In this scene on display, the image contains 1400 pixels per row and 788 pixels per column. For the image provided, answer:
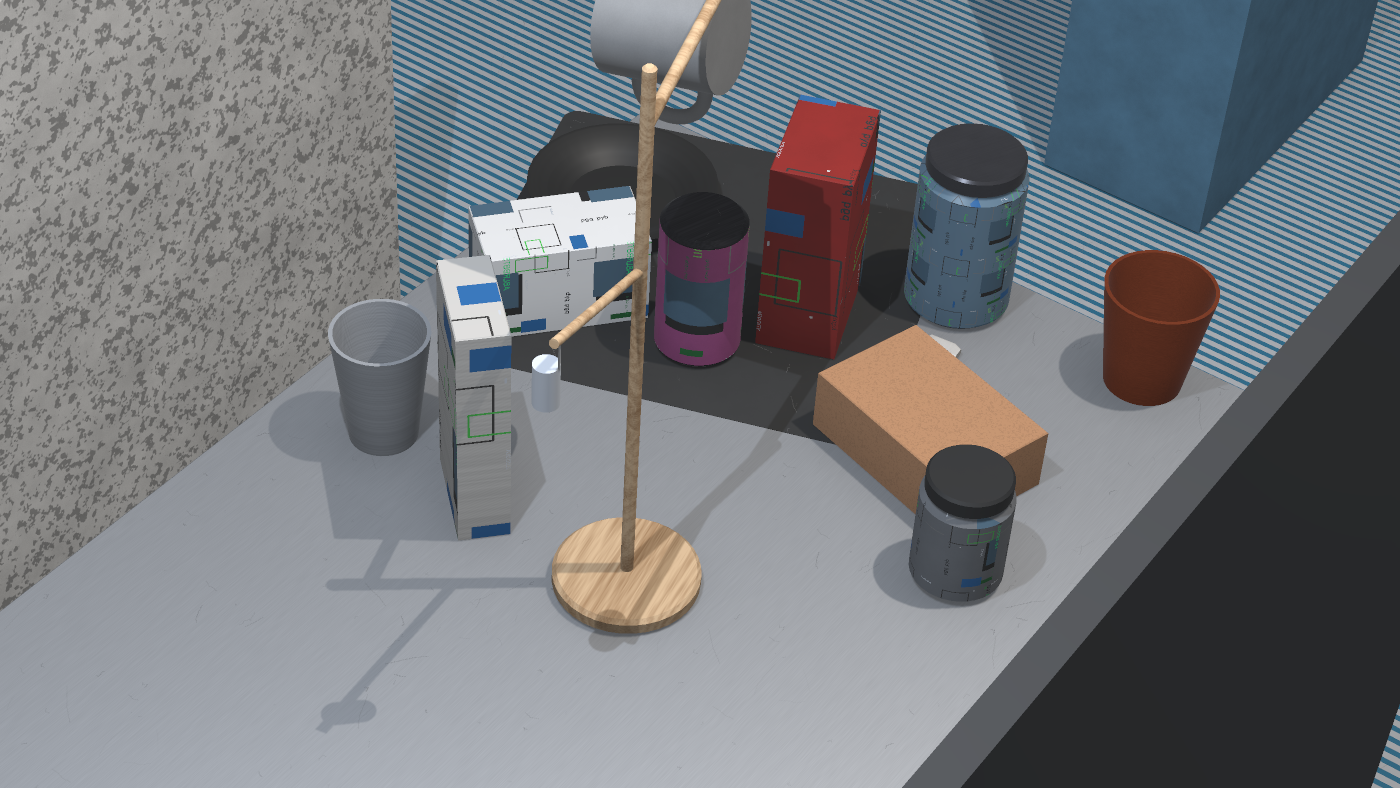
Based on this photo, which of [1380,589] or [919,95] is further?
[919,95]

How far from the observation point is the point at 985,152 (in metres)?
1.999

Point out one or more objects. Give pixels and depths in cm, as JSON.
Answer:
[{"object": "cap", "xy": [546, 383], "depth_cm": 157.7}]

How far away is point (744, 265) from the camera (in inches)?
77.88

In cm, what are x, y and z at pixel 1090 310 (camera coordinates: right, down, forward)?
(46.5, -9.9, 318.3)

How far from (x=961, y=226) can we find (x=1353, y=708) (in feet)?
1.489

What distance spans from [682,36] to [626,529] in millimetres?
355

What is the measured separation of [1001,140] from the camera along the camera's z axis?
201.1cm

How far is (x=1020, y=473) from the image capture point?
1.918m

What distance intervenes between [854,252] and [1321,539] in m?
0.545

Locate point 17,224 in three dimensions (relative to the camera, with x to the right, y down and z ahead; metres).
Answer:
(-0.537, -0.133, 2.105)

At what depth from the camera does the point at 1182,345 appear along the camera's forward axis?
1965 mm

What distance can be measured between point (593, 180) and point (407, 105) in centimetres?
128.6

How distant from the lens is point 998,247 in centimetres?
201.4

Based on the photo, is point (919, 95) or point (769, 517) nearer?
point (769, 517)

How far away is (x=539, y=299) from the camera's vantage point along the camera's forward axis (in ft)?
6.620

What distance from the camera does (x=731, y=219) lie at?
196.0cm

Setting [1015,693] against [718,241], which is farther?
[718,241]
